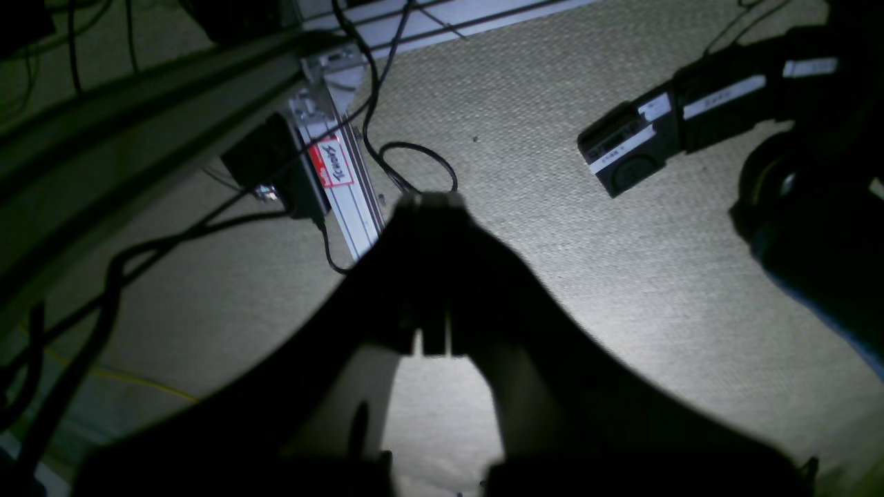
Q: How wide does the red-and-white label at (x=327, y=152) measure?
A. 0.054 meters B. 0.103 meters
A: A.
